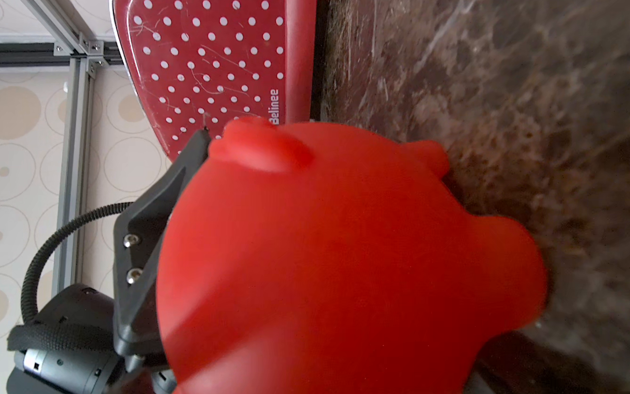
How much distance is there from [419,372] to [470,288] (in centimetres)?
2.3

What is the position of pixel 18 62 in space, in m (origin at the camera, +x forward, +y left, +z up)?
(0.601, 0.578, 0.244)

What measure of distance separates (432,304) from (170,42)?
0.975 ft

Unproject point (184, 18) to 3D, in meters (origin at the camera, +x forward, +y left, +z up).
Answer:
(0.267, 0.111, 0.141)

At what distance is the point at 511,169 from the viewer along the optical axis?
0.294ft

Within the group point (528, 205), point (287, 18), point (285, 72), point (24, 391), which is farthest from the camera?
point (285, 72)

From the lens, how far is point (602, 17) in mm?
64

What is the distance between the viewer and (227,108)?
333 millimetres

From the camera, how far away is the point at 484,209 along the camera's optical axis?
3.96 inches

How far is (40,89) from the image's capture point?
61.1 cm

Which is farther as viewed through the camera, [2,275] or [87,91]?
[87,91]

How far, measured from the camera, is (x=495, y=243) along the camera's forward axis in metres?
0.081

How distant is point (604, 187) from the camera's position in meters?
0.065

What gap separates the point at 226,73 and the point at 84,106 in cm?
45.8

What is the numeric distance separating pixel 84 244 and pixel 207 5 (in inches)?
19.55

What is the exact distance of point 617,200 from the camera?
63 millimetres

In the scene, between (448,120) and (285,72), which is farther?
(285,72)

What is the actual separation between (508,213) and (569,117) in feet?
0.093

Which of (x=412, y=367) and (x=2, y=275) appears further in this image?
(x=2, y=275)

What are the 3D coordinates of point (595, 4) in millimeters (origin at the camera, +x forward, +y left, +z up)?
(65, -56, 36)

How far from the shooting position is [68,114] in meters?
0.574

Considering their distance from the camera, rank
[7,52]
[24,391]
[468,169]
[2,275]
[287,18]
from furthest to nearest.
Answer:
[7,52]
[2,275]
[287,18]
[24,391]
[468,169]
